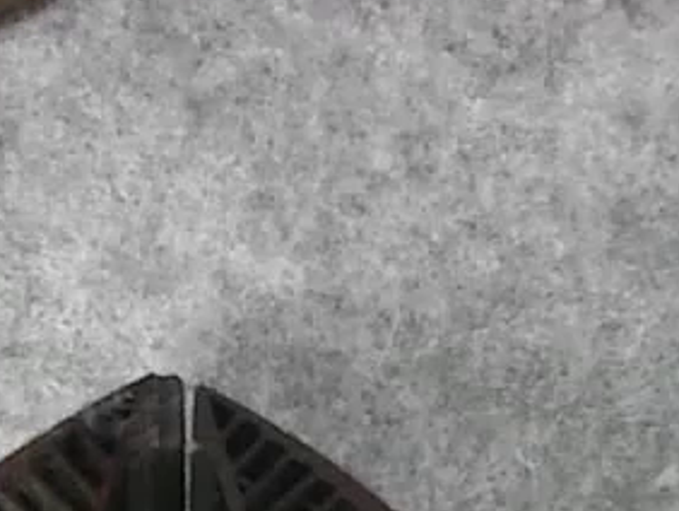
Prompt: How far is point 528,408 from where the picture was taken?
Response: ~0.139 m

Prompt: Between point 181,459 and point 651,261, which is nearer the lens?
Response: point 181,459

Prompt: Estimate the camera's range to point 73,8.
Response: ~0.141 m

Prompt: What distance separates point 39,319 from the camera?
Response: ~0.137 m

Prompt: Distance of point 256,90 from the lens?
Response: ~0.141 m

Prompt: I want to know how far point 39,319 is from point 73,8.
Response: ~0.041 m

Prompt: I'd like the distance from the camera to point 27,104.
Response: ~0.139 m

